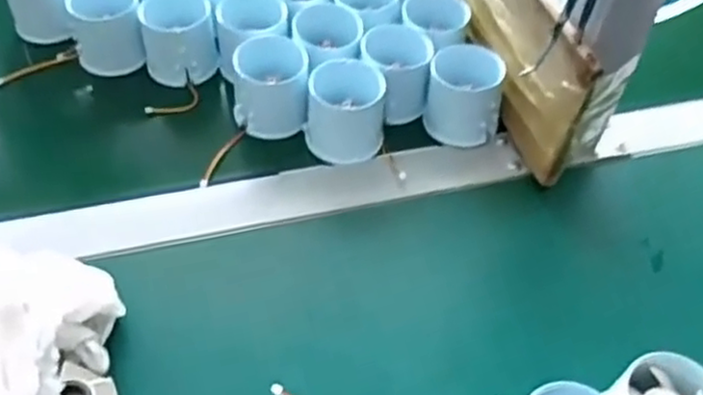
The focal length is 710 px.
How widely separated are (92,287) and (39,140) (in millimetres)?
697

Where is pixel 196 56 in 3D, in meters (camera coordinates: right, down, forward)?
(-0.117, -0.107, 0.538)

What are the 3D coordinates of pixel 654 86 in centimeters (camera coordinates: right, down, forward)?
(88.0, -32.3, 206.4)

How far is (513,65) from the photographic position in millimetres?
491

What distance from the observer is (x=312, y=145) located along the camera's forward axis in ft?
1.67

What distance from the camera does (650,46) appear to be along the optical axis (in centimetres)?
199.9

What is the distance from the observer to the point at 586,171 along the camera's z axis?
507 millimetres

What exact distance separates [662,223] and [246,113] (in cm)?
30.4

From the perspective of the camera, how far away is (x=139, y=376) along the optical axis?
392 mm

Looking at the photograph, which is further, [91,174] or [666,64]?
[666,64]

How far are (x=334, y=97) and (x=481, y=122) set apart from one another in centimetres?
10.6

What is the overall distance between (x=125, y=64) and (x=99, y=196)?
580 mm

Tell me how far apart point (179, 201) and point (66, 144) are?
2.081ft

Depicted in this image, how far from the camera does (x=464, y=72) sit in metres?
0.51

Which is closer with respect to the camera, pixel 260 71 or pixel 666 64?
pixel 260 71

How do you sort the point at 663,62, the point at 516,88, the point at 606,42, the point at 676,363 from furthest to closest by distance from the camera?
the point at 663,62 → the point at 516,88 → the point at 606,42 → the point at 676,363

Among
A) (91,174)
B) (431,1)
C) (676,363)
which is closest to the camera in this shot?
(676,363)

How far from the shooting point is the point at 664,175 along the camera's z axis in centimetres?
50.2

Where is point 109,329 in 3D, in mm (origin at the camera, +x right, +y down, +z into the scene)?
(-136, 74, 399)

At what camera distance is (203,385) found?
1.289 feet

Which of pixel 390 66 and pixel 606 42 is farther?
pixel 390 66

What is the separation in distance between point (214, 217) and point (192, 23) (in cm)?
16.3

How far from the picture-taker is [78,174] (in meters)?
1.07
